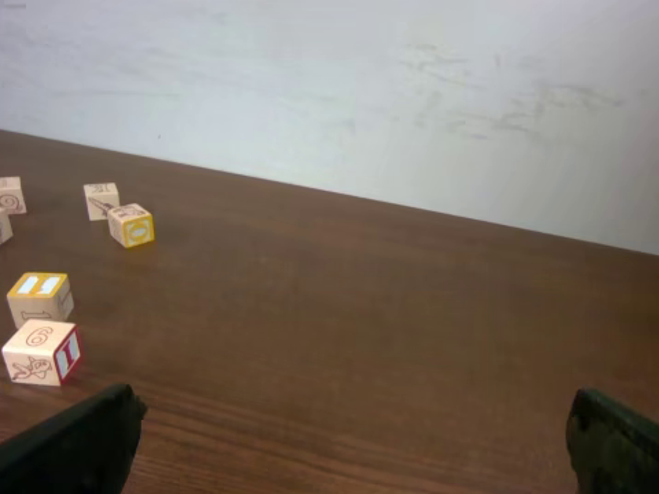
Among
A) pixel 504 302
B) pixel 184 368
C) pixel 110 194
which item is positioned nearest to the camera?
pixel 184 368

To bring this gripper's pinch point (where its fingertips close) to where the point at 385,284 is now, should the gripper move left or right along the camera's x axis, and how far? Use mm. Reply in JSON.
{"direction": "right", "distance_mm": 52}

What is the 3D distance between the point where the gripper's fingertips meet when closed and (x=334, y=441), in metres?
0.209

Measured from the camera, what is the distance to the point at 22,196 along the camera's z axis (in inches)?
18.43

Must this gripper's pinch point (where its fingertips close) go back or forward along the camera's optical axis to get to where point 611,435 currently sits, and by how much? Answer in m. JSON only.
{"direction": "back", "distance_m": 0.018}

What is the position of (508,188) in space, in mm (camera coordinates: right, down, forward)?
(241, -79, 587)

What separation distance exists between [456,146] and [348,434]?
0.409 m

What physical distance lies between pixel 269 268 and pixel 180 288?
8.7cm

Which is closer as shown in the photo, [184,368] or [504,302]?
[184,368]

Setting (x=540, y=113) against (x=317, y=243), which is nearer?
(x=317, y=243)

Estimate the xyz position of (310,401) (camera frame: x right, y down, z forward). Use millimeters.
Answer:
(-12, 107, 310)

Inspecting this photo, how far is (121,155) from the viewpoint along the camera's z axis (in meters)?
0.646

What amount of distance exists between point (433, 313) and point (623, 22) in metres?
0.390

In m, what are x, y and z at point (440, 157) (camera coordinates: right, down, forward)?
(0.147, -0.119, 0.582)

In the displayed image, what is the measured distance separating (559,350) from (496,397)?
100mm

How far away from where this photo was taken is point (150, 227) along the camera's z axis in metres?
0.455

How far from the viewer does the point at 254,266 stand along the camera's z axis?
17.50 inches

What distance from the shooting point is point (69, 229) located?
46.2 centimetres

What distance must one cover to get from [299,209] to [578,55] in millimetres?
375

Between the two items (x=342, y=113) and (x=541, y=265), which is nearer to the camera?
(x=541, y=265)

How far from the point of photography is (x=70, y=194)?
528mm

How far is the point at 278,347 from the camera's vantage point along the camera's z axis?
0.350 meters

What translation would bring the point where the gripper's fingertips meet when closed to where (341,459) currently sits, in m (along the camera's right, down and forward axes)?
(0.003, 0.096, 0.179)

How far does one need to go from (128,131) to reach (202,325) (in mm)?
405

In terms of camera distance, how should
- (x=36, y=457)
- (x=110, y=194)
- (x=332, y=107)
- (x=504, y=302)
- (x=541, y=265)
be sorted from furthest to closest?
(x=332, y=107) > (x=541, y=265) > (x=110, y=194) > (x=504, y=302) > (x=36, y=457)

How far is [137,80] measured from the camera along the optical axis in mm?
604

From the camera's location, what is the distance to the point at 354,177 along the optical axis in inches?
24.32
